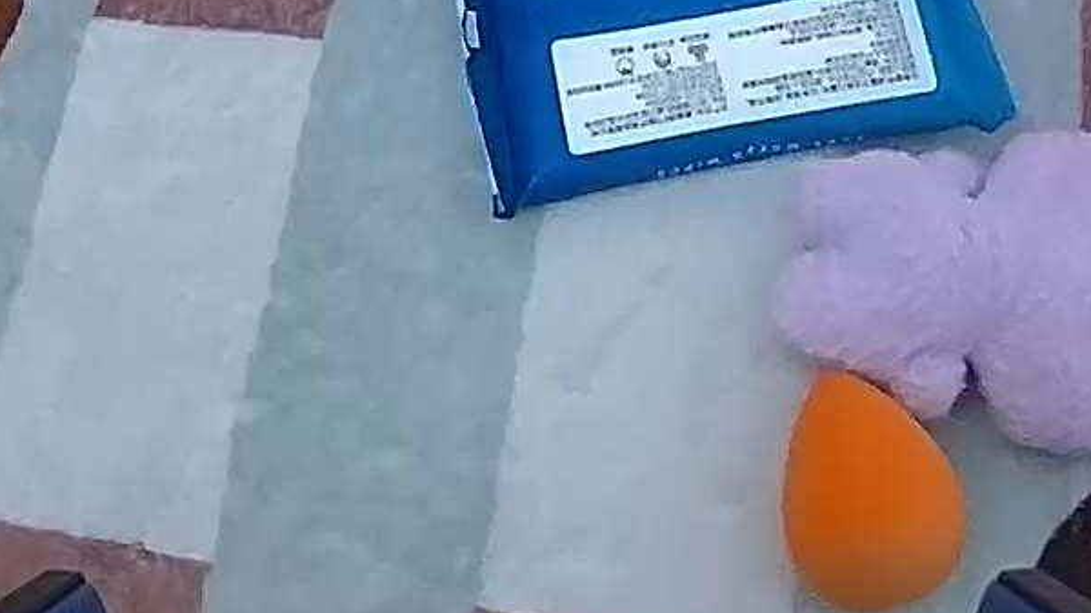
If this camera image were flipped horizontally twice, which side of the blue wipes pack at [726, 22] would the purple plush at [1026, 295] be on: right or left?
right
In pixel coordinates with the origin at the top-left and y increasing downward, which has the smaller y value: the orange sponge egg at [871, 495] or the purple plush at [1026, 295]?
the purple plush
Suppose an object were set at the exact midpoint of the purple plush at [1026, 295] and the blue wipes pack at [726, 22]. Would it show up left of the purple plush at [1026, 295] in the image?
yes
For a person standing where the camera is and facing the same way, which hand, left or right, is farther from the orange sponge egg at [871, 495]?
left
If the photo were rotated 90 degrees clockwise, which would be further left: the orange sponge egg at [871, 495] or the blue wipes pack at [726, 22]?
the orange sponge egg
